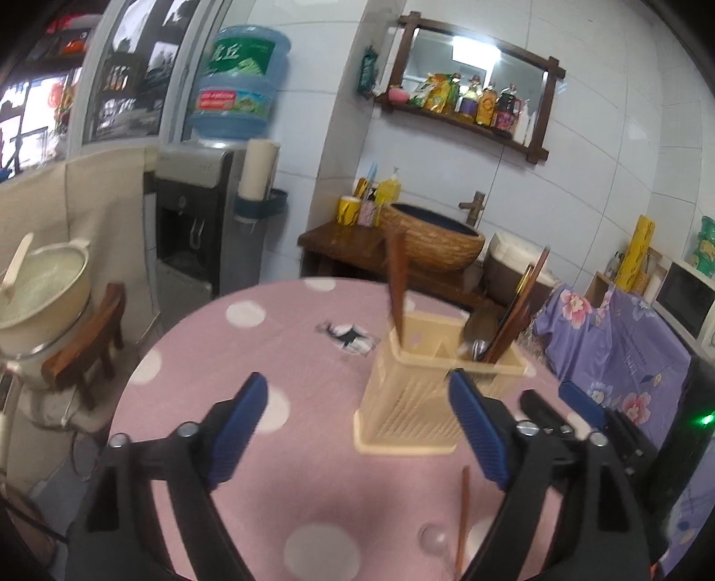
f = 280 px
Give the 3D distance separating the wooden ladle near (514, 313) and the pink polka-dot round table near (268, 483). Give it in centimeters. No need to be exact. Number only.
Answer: 31
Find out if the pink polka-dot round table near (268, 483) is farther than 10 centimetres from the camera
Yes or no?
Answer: yes
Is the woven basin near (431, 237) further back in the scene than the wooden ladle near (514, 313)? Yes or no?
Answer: yes
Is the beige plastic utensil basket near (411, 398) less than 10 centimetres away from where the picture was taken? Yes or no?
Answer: no
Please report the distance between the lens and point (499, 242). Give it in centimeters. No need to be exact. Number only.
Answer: 73
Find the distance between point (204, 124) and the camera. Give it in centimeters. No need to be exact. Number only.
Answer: 58
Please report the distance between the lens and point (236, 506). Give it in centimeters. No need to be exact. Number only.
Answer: 18
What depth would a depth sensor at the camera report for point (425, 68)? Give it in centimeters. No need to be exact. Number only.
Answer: 85
